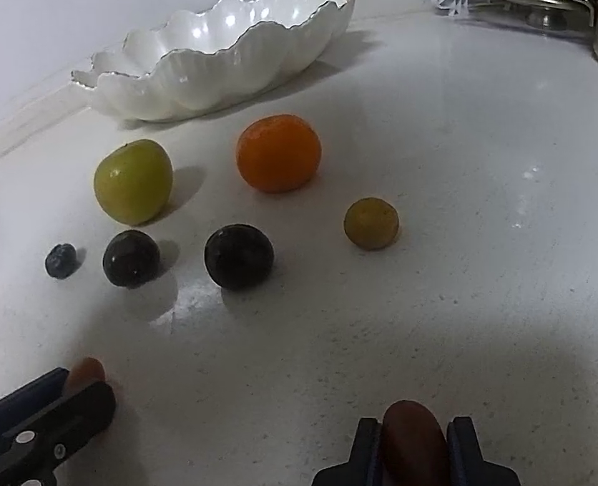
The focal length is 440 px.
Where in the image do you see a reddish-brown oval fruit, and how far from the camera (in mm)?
(417, 457), 100 mm

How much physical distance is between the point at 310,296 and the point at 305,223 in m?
0.048

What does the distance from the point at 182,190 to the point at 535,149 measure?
213 millimetres

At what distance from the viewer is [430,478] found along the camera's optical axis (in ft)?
0.319

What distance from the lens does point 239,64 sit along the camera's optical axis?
30.8cm

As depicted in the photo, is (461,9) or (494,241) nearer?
(494,241)

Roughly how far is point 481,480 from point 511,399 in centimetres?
5.2

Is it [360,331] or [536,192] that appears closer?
[360,331]

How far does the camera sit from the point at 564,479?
96mm

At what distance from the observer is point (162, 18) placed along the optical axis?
0.506 m

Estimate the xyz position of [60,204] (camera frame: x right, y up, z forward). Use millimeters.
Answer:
(-193, 37, 316)

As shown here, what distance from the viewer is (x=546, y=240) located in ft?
0.558

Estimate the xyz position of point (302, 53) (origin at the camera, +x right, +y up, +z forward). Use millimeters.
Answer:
(-5, 152, 334)

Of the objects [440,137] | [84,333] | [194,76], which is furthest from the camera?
[194,76]

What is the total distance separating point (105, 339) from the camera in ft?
0.614

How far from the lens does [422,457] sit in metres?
0.100

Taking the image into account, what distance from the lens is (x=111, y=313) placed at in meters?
0.200

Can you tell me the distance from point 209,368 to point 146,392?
2.9 cm
